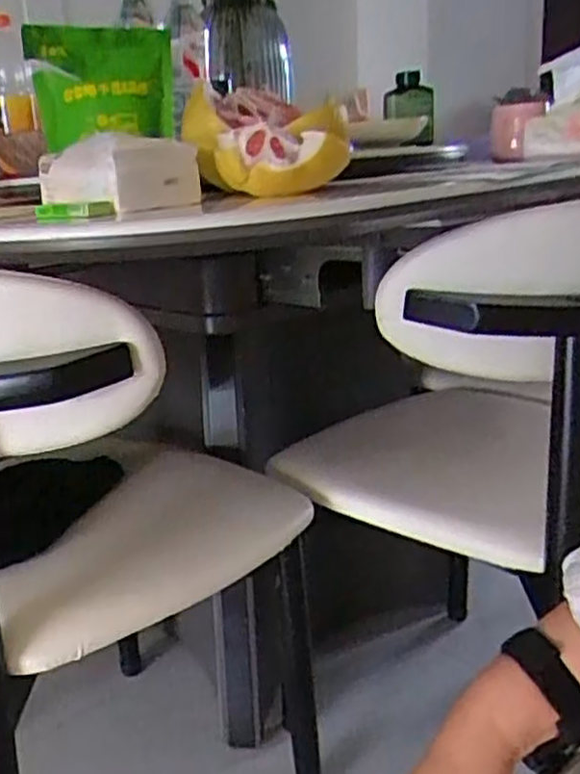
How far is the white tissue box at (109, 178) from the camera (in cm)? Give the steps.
Edge pixels: (38, 172), (199, 172)
True size ≈ 13.8 cm
Apparent size = 199 - 38 = 161 px
Focal length ≈ 730 px
Distance from the camera = focal length · true size / apparent size = 730 · 13.8 / 161 = 62.6 cm
